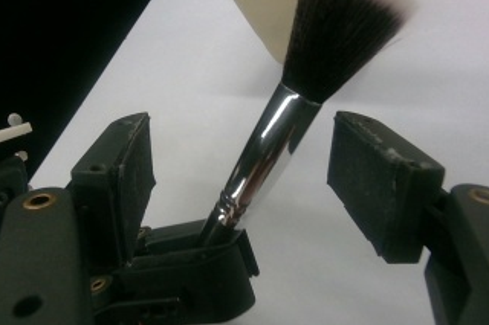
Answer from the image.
Q1. Longest visible extent of the silver ferrule at <289, 113> (meters)? Format: JSON
A1. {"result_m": 0.049}

Q2. the silver ferrule at <289, 113>, width
Report lengths in meters. Format: JSON
A2. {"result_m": 0.012}

Q3. Looking at this photo, what's the depth of the makeup brush at <355, 6> (meters)? Format: JSON
A3. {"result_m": 0.079}

Q4. I'd like the distance from the camera to the silver ferrule at <289, 113>. Report lengths in meters. Format: JSON
A4. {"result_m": 0.097}

